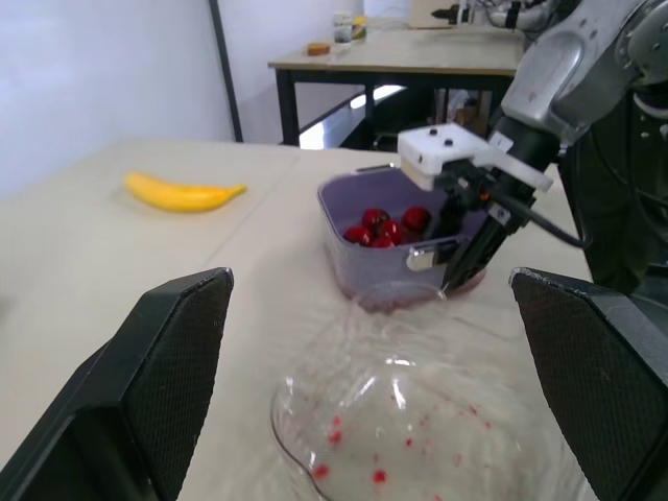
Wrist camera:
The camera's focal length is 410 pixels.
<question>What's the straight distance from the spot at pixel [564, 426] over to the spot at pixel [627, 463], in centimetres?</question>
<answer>Around 1.6 cm, point to point.</answer>
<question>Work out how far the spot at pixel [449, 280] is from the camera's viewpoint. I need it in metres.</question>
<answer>Approximately 0.340 m.</answer>
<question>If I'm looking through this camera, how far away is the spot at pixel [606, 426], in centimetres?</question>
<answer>Somewhere near 6.7 cm.</answer>
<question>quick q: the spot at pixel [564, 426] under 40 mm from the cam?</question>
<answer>nope</answer>
